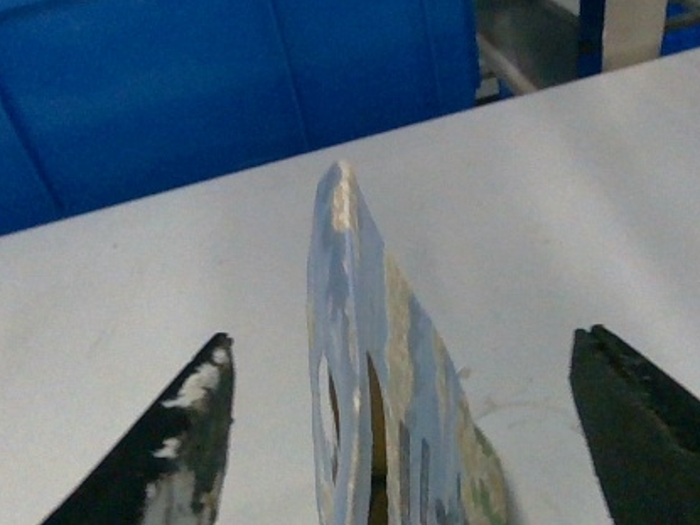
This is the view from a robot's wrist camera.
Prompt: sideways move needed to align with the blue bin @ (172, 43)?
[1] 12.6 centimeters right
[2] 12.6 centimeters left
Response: 2

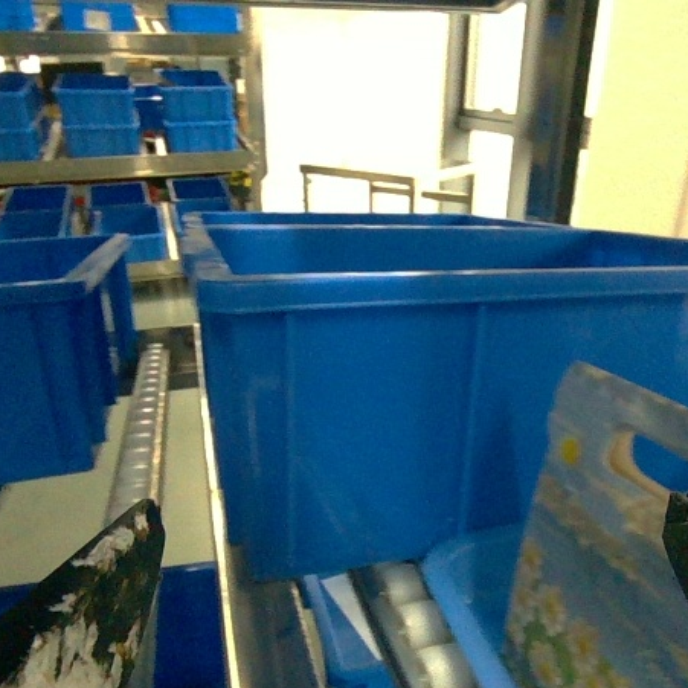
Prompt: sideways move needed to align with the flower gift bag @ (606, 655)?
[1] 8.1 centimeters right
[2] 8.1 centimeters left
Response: 1

